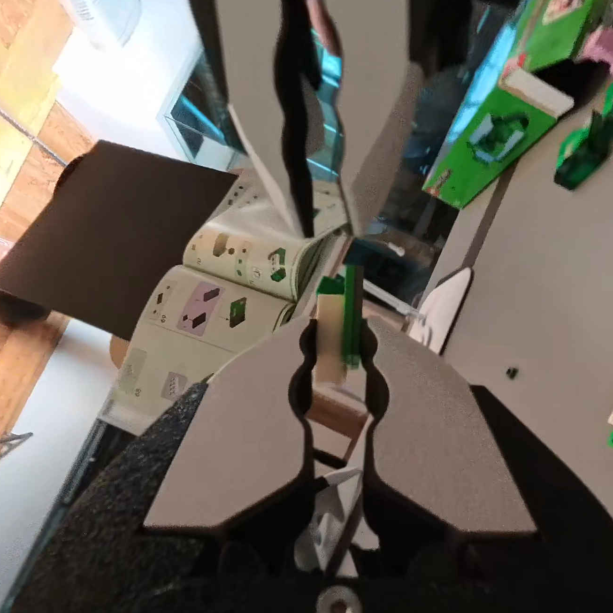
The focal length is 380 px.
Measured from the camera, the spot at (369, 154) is 13.1 centimetres away.
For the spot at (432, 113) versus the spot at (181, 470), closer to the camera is the spot at (181, 470).
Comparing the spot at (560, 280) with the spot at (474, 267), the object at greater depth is the spot at (474, 267).
